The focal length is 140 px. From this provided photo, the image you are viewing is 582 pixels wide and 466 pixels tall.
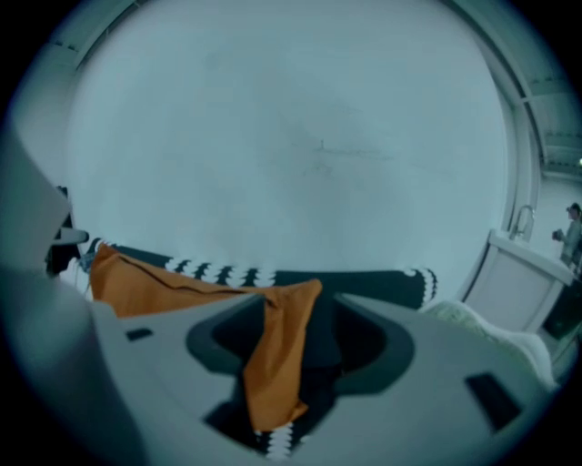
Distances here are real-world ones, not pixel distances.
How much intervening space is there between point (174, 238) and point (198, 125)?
31.6cm

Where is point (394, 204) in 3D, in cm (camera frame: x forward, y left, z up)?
(29.9, -25.0, 6.0)

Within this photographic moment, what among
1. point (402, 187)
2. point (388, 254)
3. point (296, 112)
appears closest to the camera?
point (296, 112)

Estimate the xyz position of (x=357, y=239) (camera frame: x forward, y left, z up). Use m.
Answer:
(0.322, -0.156, -0.029)

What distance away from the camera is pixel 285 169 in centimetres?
28.2

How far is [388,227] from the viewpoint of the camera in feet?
1.029

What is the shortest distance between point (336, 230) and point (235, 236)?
24.4 cm

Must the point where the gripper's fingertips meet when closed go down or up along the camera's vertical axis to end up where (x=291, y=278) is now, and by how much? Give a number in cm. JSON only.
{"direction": "down", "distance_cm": 6.7}

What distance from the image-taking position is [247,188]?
29.3cm

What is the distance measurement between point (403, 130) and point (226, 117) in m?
0.433

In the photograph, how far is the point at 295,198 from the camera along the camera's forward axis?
0.298m

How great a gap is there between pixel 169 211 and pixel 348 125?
0.508 metres

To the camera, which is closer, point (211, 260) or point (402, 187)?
point (402, 187)

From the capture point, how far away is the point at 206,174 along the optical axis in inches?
11.10

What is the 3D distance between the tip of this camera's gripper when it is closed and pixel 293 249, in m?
0.221

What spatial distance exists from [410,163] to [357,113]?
18.3cm

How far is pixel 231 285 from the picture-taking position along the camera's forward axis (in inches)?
11.18

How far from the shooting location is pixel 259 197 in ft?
0.977

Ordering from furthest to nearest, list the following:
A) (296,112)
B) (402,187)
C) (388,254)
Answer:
(388,254) > (402,187) > (296,112)

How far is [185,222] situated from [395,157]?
1.851 feet

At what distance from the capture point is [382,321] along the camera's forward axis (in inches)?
2.24

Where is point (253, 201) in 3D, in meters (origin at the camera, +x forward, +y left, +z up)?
(0.300, 0.094, 0.060)

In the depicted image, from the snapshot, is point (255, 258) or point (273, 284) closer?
point (273, 284)

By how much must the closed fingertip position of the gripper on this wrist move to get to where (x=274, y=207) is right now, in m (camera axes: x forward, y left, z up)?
(0.197, 0.039, 0.098)

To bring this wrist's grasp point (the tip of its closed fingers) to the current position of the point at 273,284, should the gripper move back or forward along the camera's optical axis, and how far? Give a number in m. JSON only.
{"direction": "forward", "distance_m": 0.188}

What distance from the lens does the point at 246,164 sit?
10.97 inches
